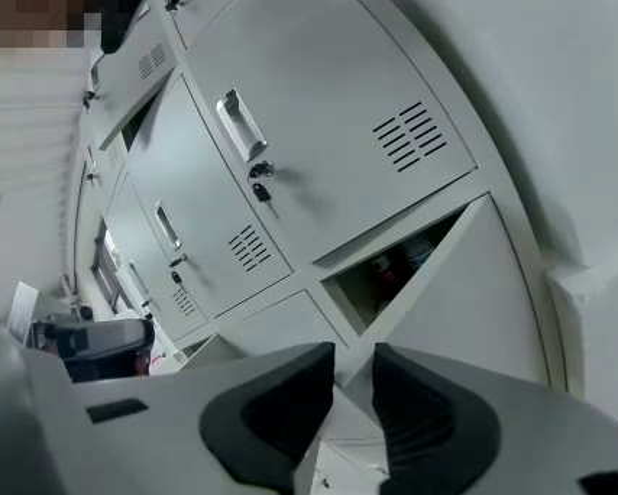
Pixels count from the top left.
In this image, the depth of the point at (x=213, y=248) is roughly 40.9 cm.
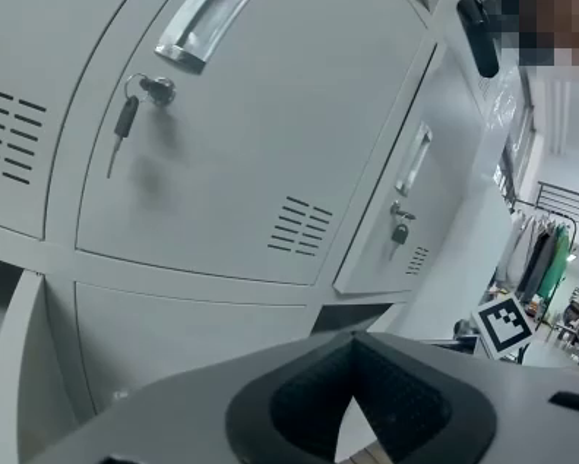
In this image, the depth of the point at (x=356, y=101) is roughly 22.0 cm.
